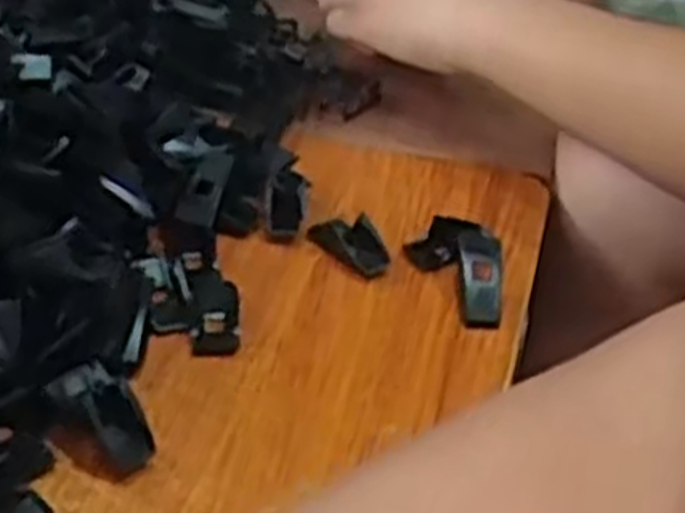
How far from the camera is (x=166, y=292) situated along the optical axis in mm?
487

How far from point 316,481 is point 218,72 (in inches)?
10.98

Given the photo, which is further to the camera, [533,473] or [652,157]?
[652,157]

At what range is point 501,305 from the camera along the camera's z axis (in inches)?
19.47

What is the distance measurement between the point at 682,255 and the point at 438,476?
279 millimetres

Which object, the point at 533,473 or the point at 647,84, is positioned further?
the point at 647,84

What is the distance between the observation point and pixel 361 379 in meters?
0.459

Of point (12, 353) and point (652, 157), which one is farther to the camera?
point (652, 157)

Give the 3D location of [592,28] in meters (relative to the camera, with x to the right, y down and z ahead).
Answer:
(0.117, -0.107, 0.546)

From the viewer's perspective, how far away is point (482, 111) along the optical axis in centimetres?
64.6

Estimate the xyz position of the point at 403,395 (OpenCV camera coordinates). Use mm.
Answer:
(23, 52, 453)

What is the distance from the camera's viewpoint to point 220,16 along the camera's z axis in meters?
0.642

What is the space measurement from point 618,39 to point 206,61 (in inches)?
8.53

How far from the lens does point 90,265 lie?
44.3 cm

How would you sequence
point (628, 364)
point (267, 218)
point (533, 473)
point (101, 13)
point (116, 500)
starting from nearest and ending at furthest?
point (533, 473), point (628, 364), point (116, 500), point (267, 218), point (101, 13)

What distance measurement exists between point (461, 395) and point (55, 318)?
156 mm

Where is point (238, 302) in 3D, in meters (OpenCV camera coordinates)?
(-0.042, 0.018, 0.482)

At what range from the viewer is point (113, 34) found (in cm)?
61.6

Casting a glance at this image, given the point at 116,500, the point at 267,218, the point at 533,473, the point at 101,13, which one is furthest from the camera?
the point at 101,13

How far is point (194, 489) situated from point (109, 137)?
17.2 centimetres

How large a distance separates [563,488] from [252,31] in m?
0.425

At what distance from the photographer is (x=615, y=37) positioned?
53.5 centimetres

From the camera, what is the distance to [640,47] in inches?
20.31
